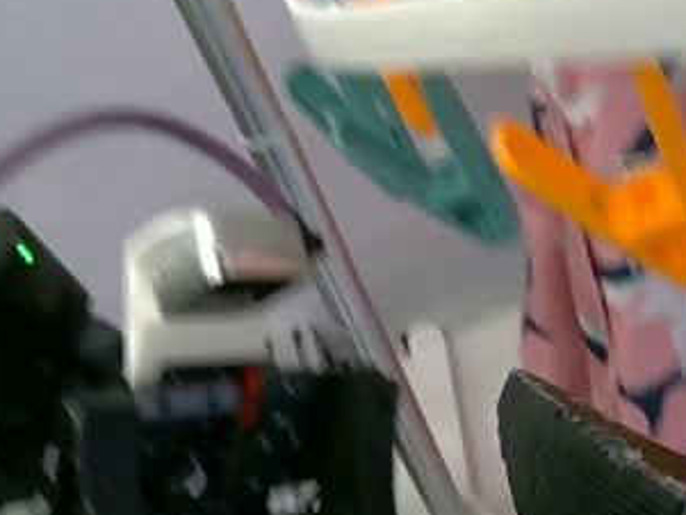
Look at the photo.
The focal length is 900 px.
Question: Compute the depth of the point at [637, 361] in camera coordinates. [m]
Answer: 0.462

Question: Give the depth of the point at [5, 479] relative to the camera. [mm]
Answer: 367

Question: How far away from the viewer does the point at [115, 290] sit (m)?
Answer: 0.758

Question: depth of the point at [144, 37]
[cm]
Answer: 62.2

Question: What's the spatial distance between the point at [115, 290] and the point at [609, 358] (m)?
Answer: 0.439

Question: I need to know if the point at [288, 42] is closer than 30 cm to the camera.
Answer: No.

